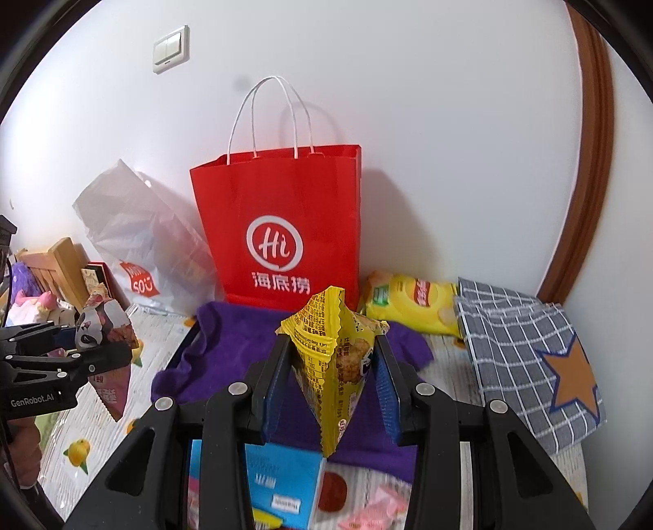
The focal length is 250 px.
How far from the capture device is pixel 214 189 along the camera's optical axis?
294 millimetres

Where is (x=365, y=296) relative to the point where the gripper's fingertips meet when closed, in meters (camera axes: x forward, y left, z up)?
(0.279, -0.056, 0.006)

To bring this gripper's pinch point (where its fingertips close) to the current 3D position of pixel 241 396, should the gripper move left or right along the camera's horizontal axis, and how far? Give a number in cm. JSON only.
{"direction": "left", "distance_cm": 2.9}

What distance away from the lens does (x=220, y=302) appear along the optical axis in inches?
16.32

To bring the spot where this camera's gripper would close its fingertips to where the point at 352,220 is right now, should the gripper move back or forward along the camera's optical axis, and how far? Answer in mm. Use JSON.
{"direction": "forward", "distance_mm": 160}

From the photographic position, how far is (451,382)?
31.1 cm

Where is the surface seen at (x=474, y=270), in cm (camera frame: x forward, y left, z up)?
(44.2, -28.4, 1.5)

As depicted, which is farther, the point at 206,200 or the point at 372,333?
the point at 206,200

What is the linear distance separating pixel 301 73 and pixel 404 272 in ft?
1.280

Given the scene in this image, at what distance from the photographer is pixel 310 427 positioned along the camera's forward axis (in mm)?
270

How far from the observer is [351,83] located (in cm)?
28.7

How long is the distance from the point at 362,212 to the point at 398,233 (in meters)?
0.073

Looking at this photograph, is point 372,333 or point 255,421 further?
point 372,333

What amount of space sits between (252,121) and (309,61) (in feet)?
0.439

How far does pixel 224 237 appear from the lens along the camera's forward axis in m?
0.341

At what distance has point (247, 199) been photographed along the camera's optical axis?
29.8cm

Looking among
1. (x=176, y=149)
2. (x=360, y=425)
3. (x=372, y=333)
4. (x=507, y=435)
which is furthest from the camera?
(x=176, y=149)

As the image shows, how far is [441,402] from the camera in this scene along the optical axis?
0.215 ft

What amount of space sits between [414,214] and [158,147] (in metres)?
0.503

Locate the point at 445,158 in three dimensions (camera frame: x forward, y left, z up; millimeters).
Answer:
(338, -180, 189)

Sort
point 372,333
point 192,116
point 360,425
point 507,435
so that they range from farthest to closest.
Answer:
point 192,116 > point 360,425 > point 372,333 > point 507,435

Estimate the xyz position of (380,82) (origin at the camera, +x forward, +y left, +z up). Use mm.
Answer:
(282, -72, 284)

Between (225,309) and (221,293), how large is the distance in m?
0.046

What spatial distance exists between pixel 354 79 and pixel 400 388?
387mm

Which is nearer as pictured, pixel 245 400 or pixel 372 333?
pixel 245 400

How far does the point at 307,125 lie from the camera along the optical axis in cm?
33.6

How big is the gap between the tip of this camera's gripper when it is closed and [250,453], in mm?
170
